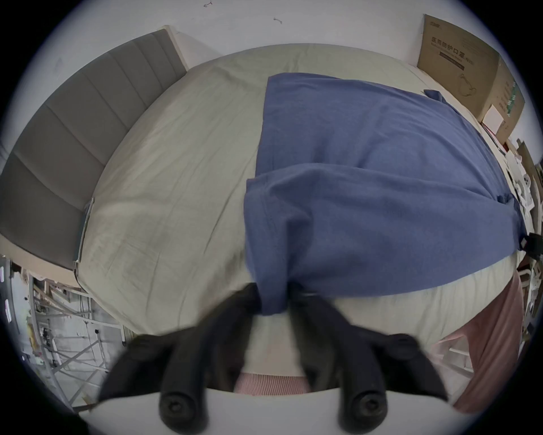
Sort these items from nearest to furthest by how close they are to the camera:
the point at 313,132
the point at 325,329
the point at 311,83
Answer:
the point at 325,329
the point at 313,132
the point at 311,83

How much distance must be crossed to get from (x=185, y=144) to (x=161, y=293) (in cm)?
21.7

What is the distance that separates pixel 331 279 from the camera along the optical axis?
12.1cm

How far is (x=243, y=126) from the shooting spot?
20.7cm

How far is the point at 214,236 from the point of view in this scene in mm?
146

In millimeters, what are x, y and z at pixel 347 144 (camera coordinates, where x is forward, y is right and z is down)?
(160, 87, -85)

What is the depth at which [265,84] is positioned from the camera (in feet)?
0.863

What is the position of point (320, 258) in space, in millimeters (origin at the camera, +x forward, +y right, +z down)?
(120, 38, 32)

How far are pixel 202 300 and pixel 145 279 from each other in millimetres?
85

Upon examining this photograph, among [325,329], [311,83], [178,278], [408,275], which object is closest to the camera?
[325,329]

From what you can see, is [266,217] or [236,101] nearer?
[266,217]

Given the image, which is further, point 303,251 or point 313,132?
point 313,132

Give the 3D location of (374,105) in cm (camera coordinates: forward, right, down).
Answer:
(18.6, 16.8, -18.5)

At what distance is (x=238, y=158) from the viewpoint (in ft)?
0.595

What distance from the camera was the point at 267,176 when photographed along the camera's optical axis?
15.6 cm

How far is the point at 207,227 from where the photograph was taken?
15.2 cm

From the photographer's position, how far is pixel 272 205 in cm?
13.6

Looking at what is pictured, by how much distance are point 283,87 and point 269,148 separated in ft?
0.583

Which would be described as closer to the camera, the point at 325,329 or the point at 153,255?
the point at 325,329

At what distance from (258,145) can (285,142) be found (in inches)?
1.31

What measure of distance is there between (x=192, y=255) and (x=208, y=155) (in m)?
0.132

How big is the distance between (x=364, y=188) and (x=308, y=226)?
6.6cm

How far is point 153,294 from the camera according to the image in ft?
0.432
